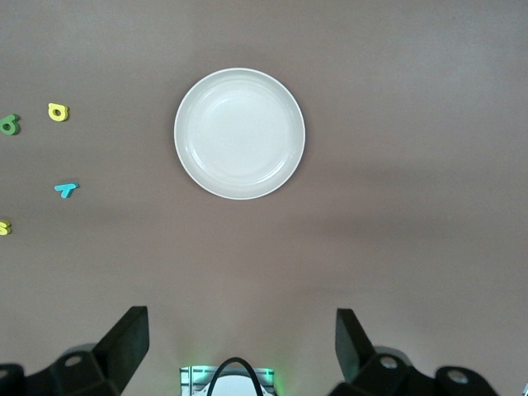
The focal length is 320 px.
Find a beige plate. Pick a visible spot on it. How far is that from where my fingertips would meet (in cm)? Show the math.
Where the fingertips would meet: at (245, 315), depth ≈ 16.4 cm
Beige plate: at (239, 134), depth ≈ 50.0 cm
Ahead = object depth − fingertip depth = 50.0 − 16.4 = 33.6 cm
Right of the fingertips ≈ -3.1 cm
Down from the fingertips ≈ -16.2 cm
Total distance = √(ahead² + right² + down²) = √(33.6² + (-3.1)² + (-16.2)²) = 37.4 cm
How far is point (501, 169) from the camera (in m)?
0.538
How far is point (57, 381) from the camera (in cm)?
9.6
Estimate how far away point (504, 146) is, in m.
0.525
